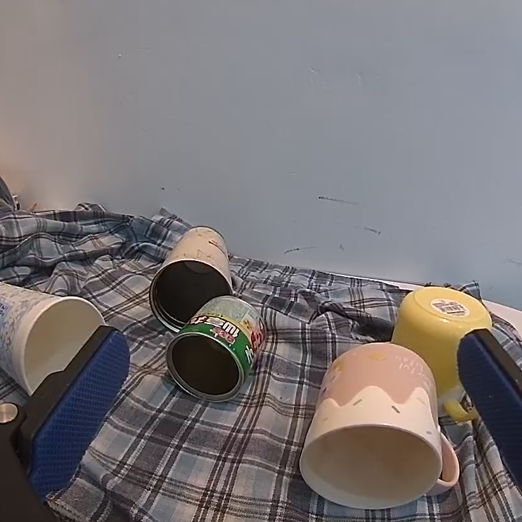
> Suppose the image is mirrored top-to-bottom; is the yellow mug at (435, 316) then positioned higher in it than the pink-and-white mug at (374, 451)?
no
> If paint floods the photo upward from the bottom, does the pink-and-white mug at (374, 451) stay clear of it longer than the yellow mug at (435, 316)?
no
> Would a camera move just long enough to touch the yellow mug at (435, 316) be too short to touch the pink-and-white mug at (374, 451)?
no
